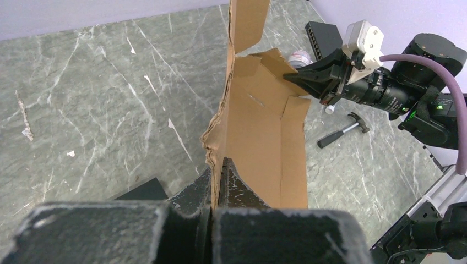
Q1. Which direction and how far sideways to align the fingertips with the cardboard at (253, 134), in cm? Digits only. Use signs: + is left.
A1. -4.6

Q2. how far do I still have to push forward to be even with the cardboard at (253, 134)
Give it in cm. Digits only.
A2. 22.1

